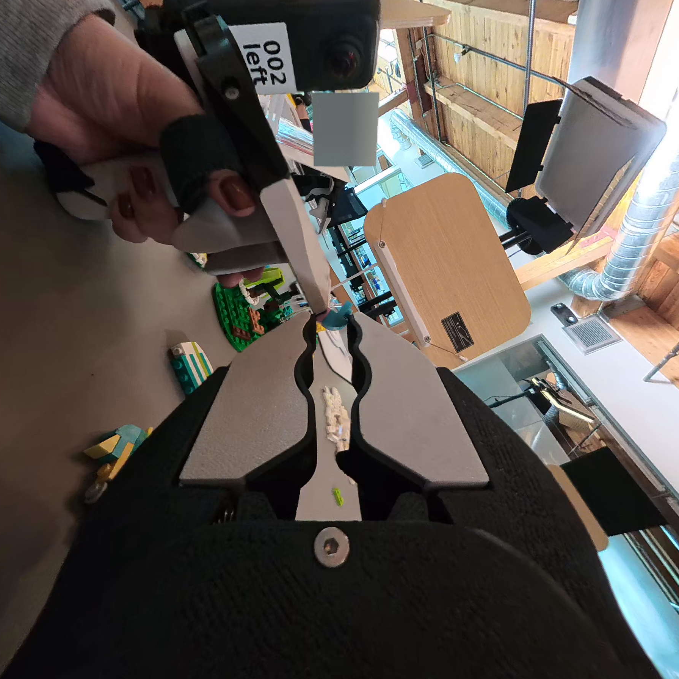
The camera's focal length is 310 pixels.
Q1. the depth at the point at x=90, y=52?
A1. About 11.7 centimetres

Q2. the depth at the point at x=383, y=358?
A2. About 10.0 centimetres

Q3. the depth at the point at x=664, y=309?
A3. About 333.1 centimetres

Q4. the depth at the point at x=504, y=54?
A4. About 379.5 centimetres

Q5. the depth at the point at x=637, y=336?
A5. About 342.4 centimetres

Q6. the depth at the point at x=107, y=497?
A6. About 6.0 centimetres

